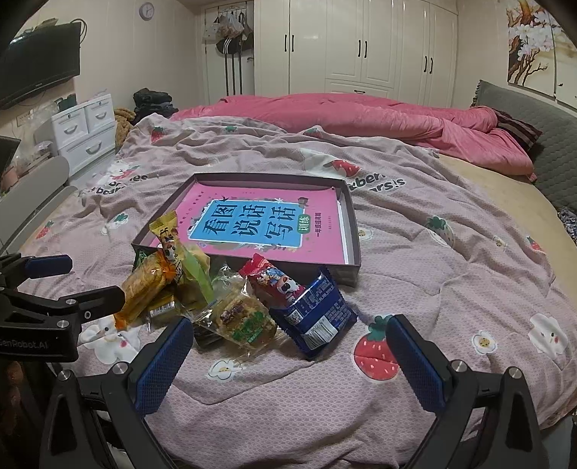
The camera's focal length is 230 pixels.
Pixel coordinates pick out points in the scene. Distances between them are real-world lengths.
[INFO] distance the point at (167, 157) to the point at (457, 178): 0.743m.
[INFO] the point at (167, 157) distance from viewpoint: 0.534m.
[INFO] the point at (160, 110) → the point at (259, 112) length: 1.640m.
